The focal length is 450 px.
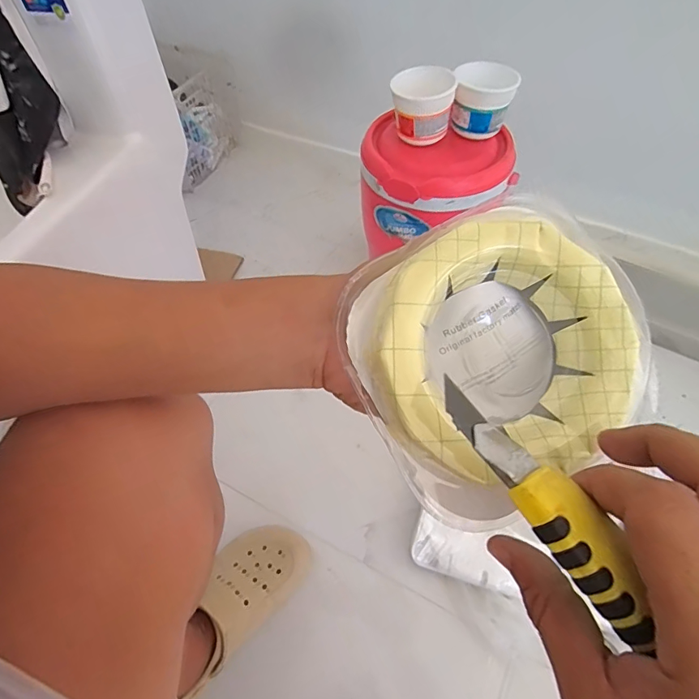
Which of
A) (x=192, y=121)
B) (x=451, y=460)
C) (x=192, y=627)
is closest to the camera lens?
(x=451, y=460)

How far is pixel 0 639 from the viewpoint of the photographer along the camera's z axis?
0.261m

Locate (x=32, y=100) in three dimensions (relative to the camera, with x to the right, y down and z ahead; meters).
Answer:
(-0.384, -0.302, 0.551)

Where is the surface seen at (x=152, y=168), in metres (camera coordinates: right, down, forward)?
(-0.278, -0.256, 0.643)

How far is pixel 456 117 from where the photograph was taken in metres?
0.654

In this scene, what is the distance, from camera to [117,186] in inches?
23.62

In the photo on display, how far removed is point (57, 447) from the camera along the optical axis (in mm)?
264

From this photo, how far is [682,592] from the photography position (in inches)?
4.97

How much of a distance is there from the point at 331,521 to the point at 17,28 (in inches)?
30.19

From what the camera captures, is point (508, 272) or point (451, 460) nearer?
point (451, 460)

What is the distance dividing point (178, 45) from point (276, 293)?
118.5cm

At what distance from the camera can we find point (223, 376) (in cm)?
25.4

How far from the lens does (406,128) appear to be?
64.8 cm

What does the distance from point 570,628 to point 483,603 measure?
1.710 ft

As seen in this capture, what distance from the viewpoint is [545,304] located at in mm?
225

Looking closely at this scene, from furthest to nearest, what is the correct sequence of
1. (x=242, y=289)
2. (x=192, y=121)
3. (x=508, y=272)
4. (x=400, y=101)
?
(x=192, y=121) > (x=400, y=101) > (x=242, y=289) > (x=508, y=272)

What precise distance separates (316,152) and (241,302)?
3.564 ft

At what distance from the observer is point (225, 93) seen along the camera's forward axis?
3.926 ft

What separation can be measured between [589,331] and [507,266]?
5.0 cm

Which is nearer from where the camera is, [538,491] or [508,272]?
[538,491]

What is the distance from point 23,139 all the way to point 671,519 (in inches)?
29.63

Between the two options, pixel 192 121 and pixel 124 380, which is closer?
pixel 124 380

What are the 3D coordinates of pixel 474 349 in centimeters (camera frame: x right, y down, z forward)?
(6.4, 0.0, 23.3)
